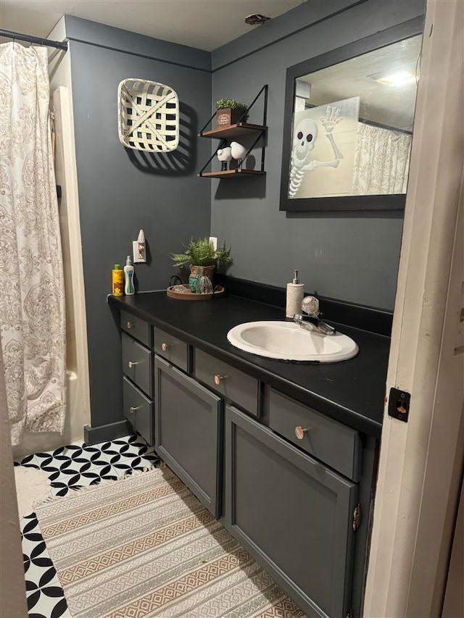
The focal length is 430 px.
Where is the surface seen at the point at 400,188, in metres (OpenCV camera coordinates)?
(0.59, -0.42, 1.52)

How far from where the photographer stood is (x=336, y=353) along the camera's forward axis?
4.47ft

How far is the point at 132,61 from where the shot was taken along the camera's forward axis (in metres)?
2.21

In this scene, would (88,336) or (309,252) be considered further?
(88,336)

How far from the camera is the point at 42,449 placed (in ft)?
7.81

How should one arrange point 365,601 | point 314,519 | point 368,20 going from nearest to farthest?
point 365,601, point 314,519, point 368,20

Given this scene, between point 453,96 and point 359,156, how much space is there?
3.44ft

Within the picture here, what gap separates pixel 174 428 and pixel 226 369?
0.58 m

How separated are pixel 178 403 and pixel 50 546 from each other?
74 centimetres

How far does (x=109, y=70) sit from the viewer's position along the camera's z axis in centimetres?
216

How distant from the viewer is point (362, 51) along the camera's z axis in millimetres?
1592

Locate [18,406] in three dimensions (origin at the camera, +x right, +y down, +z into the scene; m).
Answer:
(-1.10, 0.50, 2.25)

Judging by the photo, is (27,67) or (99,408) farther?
(99,408)

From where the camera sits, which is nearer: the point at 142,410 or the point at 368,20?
the point at 368,20

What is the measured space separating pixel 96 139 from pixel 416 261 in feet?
6.38

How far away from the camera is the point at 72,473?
2.19 meters

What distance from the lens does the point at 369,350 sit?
148 cm

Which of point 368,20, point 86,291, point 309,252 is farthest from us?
point 86,291

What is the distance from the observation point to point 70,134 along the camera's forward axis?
84.7 inches

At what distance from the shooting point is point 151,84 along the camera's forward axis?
224cm

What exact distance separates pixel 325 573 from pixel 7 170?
6.90 feet

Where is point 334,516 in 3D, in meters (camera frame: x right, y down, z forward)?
(0.27, 0.55, 1.14)

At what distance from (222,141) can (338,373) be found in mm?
1622
